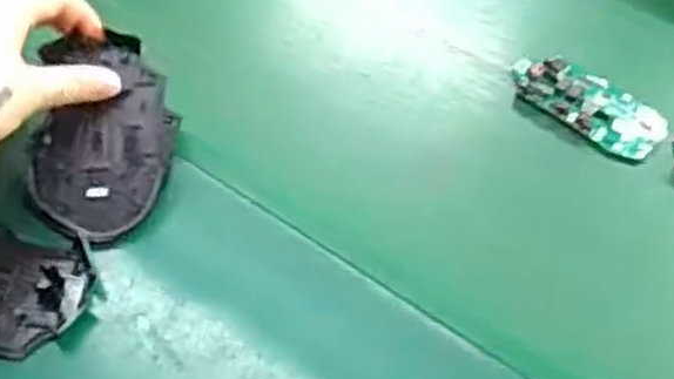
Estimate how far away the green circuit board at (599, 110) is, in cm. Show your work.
Edges: (517, 63), (657, 147)
Actual size ≈ 10.2 cm
Apparent size = √((657 − 517)² + (147 − 63)²) = 163 px
Focal length ≈ 890 px
Depth = focal length × actual size ÷ apparent size = 890 × 10.2 ÷ 163 = 55.7 cm
